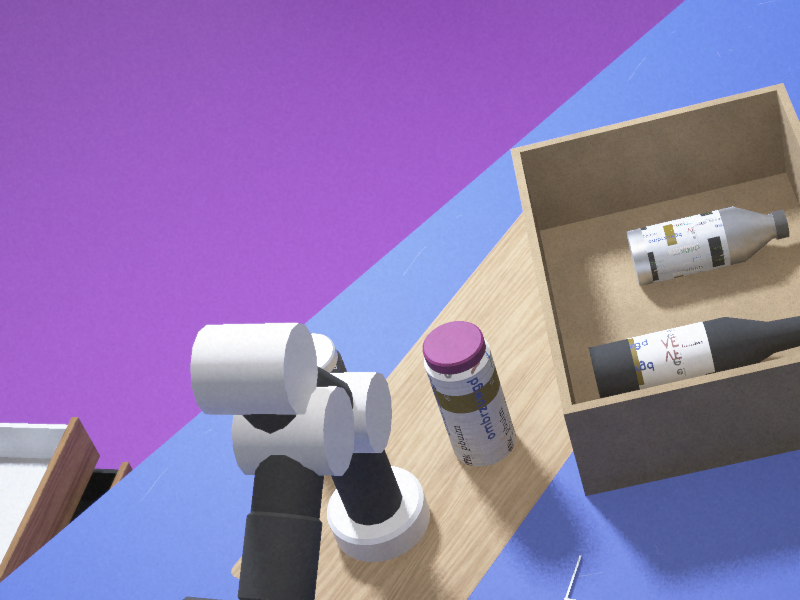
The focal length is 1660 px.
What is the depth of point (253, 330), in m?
1.331
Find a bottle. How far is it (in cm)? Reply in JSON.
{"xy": [702, 242], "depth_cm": 173.7}
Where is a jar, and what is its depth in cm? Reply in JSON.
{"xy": [468, 393], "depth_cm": 158.3}
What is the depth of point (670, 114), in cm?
179.3
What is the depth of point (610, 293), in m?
1.789
